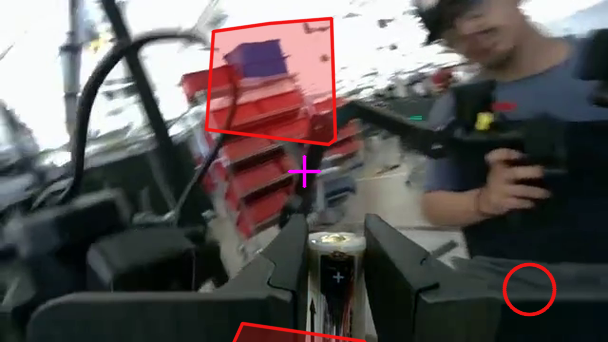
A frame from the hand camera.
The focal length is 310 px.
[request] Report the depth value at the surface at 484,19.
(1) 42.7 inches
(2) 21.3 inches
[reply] (2) 21.3 inches
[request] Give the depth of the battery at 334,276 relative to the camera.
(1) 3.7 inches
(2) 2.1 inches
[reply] (1) 3.7 inches
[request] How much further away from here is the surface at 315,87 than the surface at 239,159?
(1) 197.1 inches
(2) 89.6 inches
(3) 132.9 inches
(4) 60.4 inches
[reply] (4) 60.4 inches
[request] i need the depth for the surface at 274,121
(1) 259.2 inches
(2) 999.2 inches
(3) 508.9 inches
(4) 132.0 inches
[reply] (4) 132.0 inches
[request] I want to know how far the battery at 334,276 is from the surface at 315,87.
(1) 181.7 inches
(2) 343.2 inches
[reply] (1) 181.7 inches
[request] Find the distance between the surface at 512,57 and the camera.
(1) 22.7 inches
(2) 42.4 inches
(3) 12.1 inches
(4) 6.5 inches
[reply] (1) 22.7 inches
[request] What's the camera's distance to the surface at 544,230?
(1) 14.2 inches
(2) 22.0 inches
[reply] (2) 22.0 inches
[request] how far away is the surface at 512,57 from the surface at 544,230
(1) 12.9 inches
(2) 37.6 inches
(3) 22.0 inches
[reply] (1) 12.9 inches
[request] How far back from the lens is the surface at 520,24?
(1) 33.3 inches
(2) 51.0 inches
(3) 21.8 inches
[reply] (3) 21.8 inches
